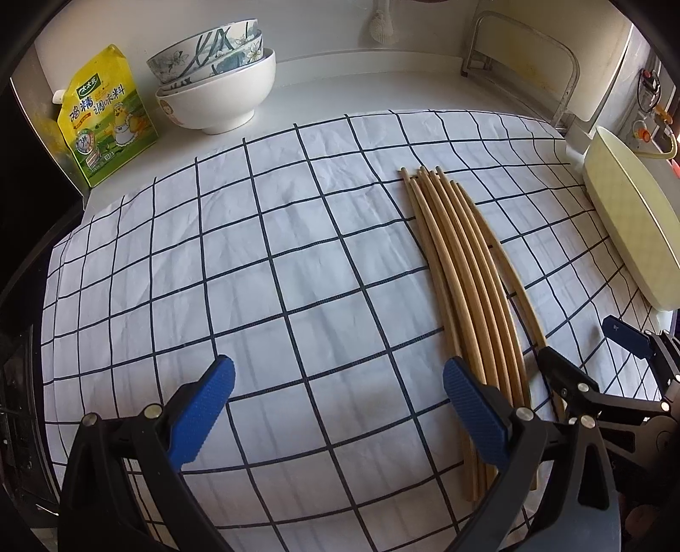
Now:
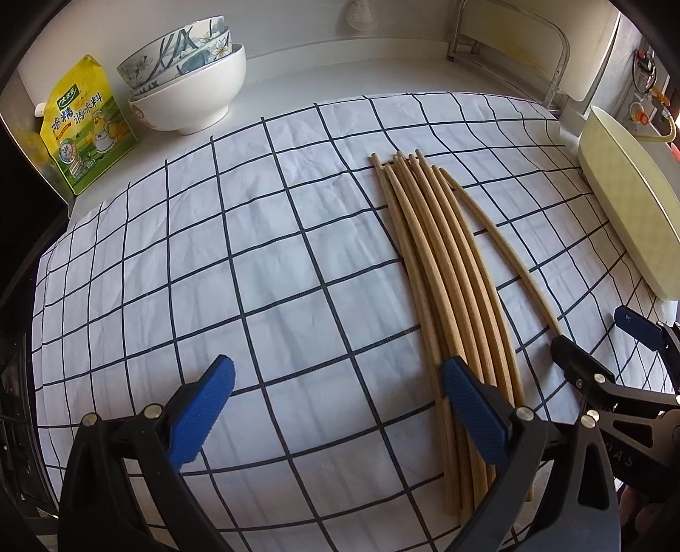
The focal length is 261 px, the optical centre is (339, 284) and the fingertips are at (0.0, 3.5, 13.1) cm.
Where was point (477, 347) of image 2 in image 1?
[492, 349]
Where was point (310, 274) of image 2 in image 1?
[349, 277]
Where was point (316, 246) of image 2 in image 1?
[354, 251]
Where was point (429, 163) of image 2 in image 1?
[448, 179]
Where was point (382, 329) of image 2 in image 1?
[416, 328]
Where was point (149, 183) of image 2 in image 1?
[177, 180]
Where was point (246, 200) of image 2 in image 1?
[283, 204]
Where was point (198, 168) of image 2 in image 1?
[230, 169]
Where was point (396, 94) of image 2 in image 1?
[420, 110]
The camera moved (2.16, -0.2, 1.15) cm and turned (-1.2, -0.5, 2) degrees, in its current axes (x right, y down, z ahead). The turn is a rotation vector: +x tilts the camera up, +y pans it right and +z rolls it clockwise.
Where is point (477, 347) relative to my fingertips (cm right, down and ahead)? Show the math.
Match in image 1: (492, 349)
Lens distortion: too large to triangulate
Depth ≈ 11.1 cm
Right of the camera ≈ 6.7 cm
Down from the camera ≈ 3.0 cm
From the fingertips = (right, down, depth) - fingertips = (6.7, 3.0, 11.1) - (0.0, 3.5, 13.1) = (6.7, -0.5, -2.0) cm
Between the fingers? no
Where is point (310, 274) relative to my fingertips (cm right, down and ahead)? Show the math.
Match in image 1: (349, 277)
Lens distortion: small
With the camera's turn undone = (349, 277) rotated by (1.2, 0.5, -2) degrees = (351, 271)
Disparity in x = 351 - 310 = 41 px
Pixels from centre = 351 - 339 = 12 px
Depth = (focal length · move right - pixels from centre · move ahead) / disparity = (261 · 2.16 - 12 · 1.15) / 41 = (563.76 - 13.8) / 41 = 549.96 / 41 = 13.4 cm
Right of the camera = (x - centre x) · depth / focal length = (310 - 339) · 13.4 / 261 = -1.5 cm
Down from the camera = (y - centre y) · depth / focal length = (274 - 284) · 13.4 / 261 = -0.5 cm
From the fingertips = (right, down, depth) - fingertips = (-1.5, -0.5, 13.4) - (0.0, 3.5, 13.1) = (-1.5, -4.0, 0.3) cm
Between the fingers? no
